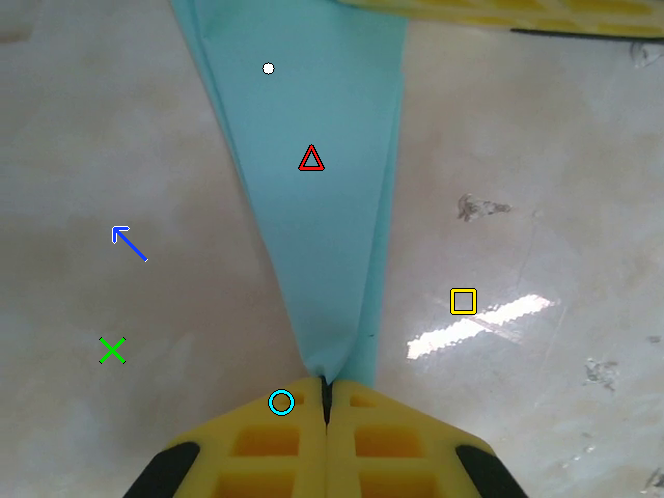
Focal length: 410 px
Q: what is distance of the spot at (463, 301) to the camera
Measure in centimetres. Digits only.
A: 9.9
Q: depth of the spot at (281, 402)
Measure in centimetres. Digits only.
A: 7.9
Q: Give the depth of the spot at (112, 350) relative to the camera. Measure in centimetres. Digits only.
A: 9.7
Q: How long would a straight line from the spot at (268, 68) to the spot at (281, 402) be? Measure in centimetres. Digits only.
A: 6.9
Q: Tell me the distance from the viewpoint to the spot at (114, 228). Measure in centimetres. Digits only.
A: 9.2
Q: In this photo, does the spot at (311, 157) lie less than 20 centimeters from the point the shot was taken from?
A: yes
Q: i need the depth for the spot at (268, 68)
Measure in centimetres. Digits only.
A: 8.8
